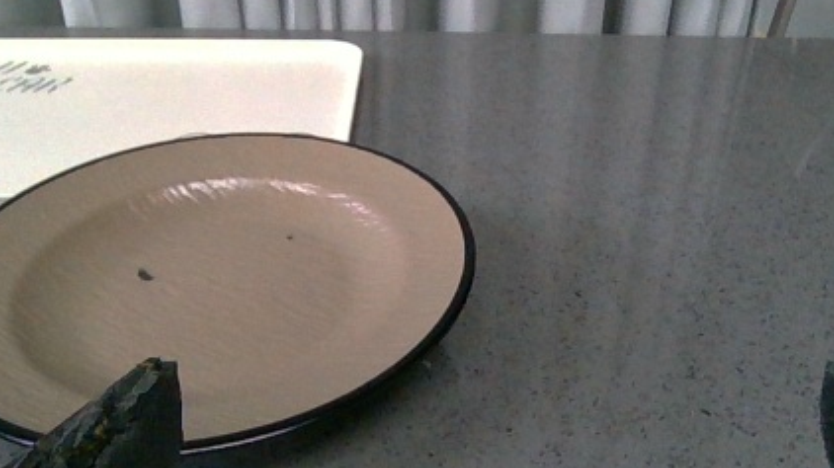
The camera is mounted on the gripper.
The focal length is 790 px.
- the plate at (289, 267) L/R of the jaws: Left.
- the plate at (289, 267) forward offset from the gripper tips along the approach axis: 23 centimetres.
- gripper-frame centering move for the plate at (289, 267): 7 centimetres left, 14 centimetres down.
